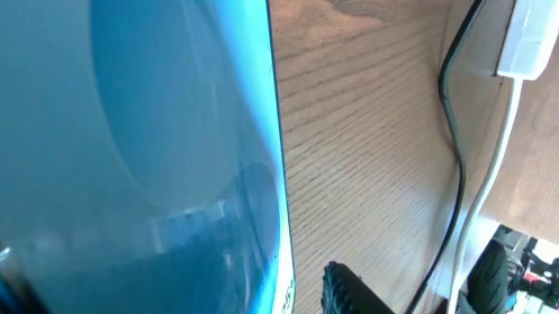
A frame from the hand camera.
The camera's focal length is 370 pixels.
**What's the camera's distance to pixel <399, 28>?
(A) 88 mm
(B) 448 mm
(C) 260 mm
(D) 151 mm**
(D) 151 mm

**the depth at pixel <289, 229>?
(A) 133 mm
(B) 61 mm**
(A) 133 mm

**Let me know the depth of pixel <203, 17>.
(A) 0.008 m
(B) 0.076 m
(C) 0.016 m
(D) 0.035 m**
(B) 0.076 m

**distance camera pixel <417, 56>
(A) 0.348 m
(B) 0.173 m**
(B) 0.173 m

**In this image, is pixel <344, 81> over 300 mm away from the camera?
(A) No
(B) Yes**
(A) No

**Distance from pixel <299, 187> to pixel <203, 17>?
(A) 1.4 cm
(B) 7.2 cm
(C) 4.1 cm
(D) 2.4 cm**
(B) 7.2 cm

